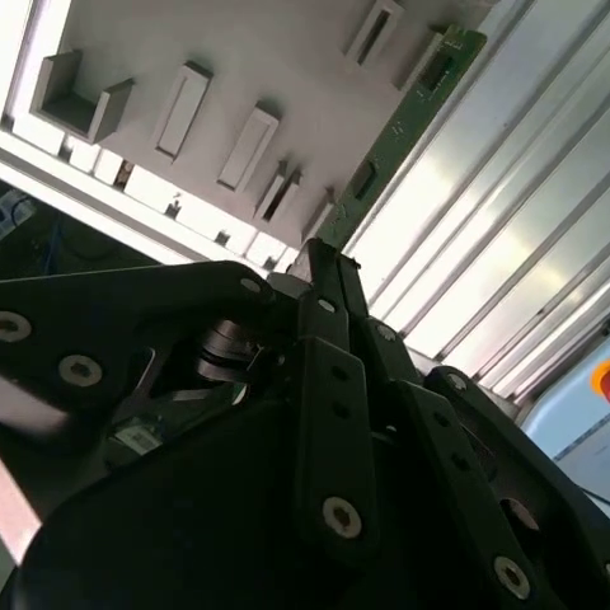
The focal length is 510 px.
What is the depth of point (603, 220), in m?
0.345
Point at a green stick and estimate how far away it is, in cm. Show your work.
Location: (409, 121)
Opposite edges: (327, 241), (470, 31)
Apparent size = √((470 - 327)² + (241 - 31)²) = 254 px
Physical size ≈ 8.0 cm
Distance = focal length × physical size / apparent size = 510 × 8.0 / 254 = 16.1 cm
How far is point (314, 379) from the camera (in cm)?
8.9
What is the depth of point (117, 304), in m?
0.088
